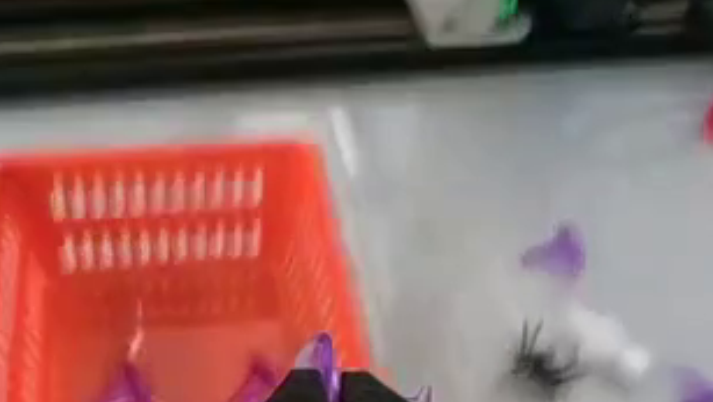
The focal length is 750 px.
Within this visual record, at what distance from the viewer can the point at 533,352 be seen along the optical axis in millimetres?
291

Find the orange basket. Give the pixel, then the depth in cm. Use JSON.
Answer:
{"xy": [154, 345], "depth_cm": 26.5}

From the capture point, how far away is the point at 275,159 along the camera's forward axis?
26.7 centimetres

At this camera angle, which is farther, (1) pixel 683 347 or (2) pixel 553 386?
(1) pixel 683 347

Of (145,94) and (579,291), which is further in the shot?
(145,94)

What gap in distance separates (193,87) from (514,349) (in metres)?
0.194

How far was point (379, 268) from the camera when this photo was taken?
31.0cm

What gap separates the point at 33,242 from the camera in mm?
259

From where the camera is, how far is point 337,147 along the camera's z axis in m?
0.355

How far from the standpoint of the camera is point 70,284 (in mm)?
275

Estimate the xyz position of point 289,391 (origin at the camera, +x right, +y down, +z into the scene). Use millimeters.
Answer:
(-9, 24, 94)

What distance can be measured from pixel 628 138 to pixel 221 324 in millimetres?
223

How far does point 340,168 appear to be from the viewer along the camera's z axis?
13.60 inches

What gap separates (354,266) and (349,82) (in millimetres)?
114

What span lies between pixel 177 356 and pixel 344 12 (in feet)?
0.748

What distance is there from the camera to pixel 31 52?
34.7 centimetres

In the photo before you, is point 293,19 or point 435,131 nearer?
point 435,131

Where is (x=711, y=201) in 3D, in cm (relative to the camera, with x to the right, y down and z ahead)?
(16.0, 0.1, 36.4)
